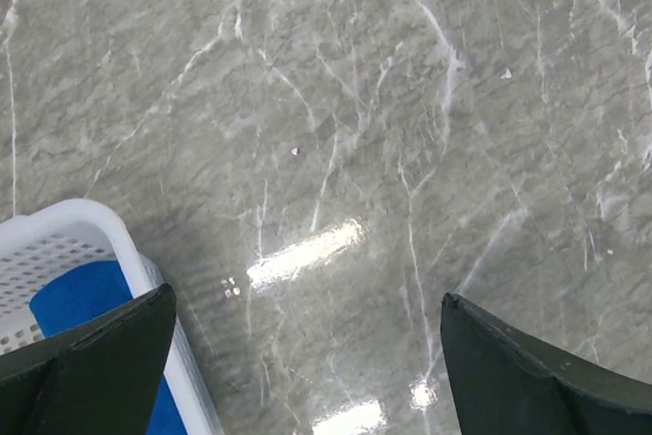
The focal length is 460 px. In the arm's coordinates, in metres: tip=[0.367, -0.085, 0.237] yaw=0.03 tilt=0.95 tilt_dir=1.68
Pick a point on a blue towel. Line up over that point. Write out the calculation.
Blue towel: pixel (93, 289)
Where the gripper would land: (352, 287)
Error right in the picture ≈ -0.182 m
Error up in the picture ≈ -0.004 m
Picture right, in the arm's axes = (cos(yaw), sin(yaw)) = (cos(0.03), sin(0.03)) = (1.000, 0.030)
Picture up, in the arm's axes = (-sin(yaw), cos(yaw)) = (-0.030, 1.000)
Move = error right · picture right + error up · picture up = -0.182 · (1.000, 0.030) + (-0.004) · (-0.030, 1.000) = (-0.182, -0.009) m
New position = tip + move = (0.367, -0.085) + (-0.182, -0.009) = (0.185, -0.094) m
Distance to move = √((-0.182)² + (-0.009)²) = 0.182 m
Lined up already (within 0.02 m)? 0.182 ≥ 0.02, so no
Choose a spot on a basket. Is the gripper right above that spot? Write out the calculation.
Basket: pixel (1, 266)
Where the gripper would land: (352, 287)
Error right in the picture ≈ -0.237 m
Error up in the picture ≈ 0.013 m
Picture right, in the arm's axes = (cos(yaw), sin(yaw)) = (cos(0.03), sin(0.03)) = (1.000, 0.030)
Picture up, in the arm's axes = (-sin(yaw), cos(yaw)) = (-0.030, 1.000)
Move = error right · picture right + error up · picture up = -0.237 · (1.000, 0.030) + 0.013 · (-0.030, 1.000) = (-0.237, 0.006) m
New position = tip + move = (0.367, -0.085) + (-0.237, 0.006) = (0.130, -0.079) m
Distance to move = √((-0.237)² + 0.006²) = 0.237 m
Lined up (within 0.02 m)? 0.237 ≥ 0.02, so no
